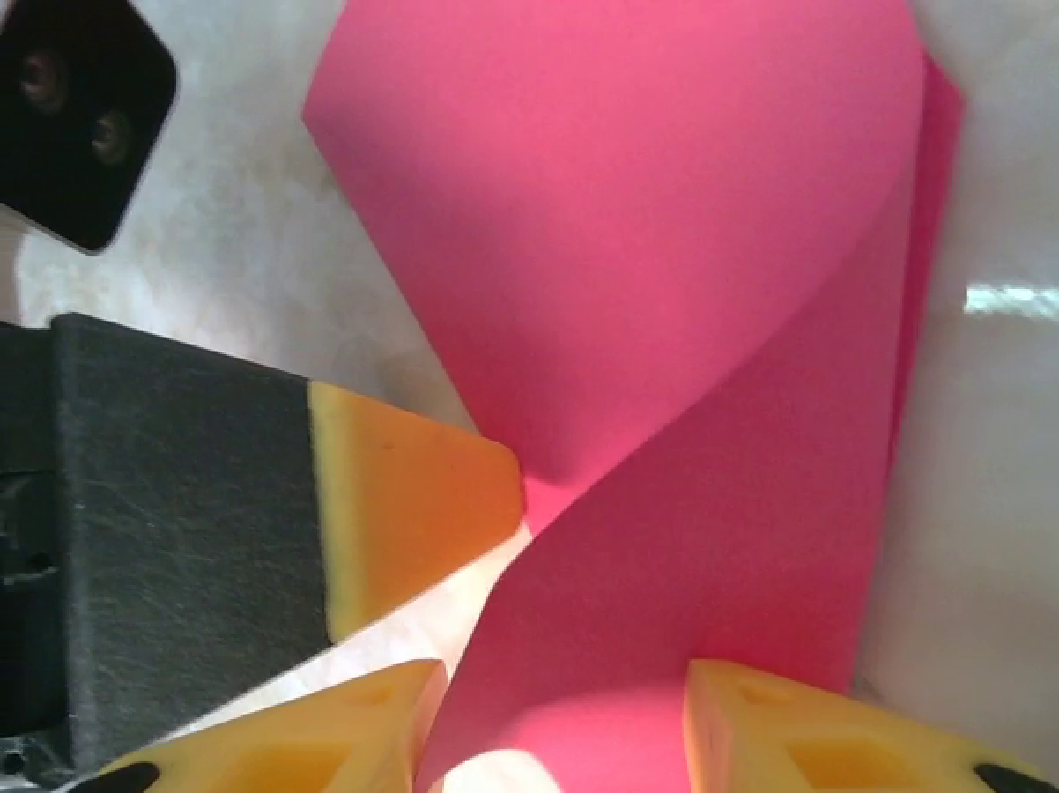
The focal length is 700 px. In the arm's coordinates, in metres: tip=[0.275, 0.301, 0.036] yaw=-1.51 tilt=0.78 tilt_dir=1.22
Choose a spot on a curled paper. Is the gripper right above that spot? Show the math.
Curled paper: at (670, 265)
Where the gripper would land: (615, 664)
Offset right in the picture ≈ -0.002 m
Offset up in the picture ≈ 0.057 m
Picture right, in the arm's axes = (cos(yaw), sin(yaw)) = (cos(-1.51), sin(-1.51)) = (0.061, -0.998)
Picture up, in the arm's axes = (-sin(yaw), cos(yaw)) = (0.998, 0.061)
Move = offset right · picture right + offset up · picture up = -0.002 · (0.061, -0.998) + 0.057 · (0.998, 0.061) = (0.057, 0.005) m
Target = tip + move = (0.275, 0.301) + (0.057, 0.005) = (0.332, 0.306) m
Distance to move = √(0.057² + 0.005²) = 0.057 m
Lined up (within 0.02 m)? 0.057 ≥ 0.02, so no
